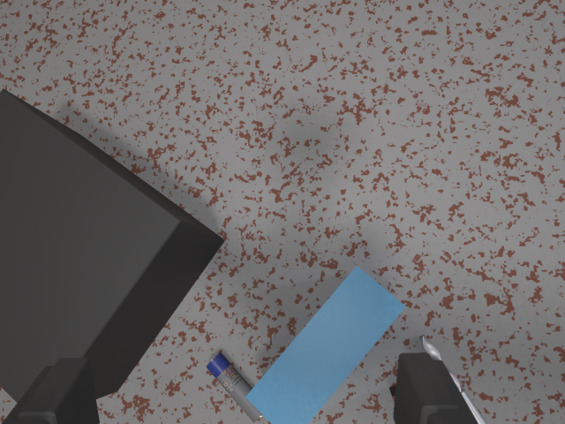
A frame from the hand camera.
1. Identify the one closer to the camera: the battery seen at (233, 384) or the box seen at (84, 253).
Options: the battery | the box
the box
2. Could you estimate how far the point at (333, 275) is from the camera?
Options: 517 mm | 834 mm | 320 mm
320 mm
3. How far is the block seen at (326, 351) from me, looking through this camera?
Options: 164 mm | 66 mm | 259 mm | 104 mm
259 mm
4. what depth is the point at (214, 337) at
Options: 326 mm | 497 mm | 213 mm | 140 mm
326 mm
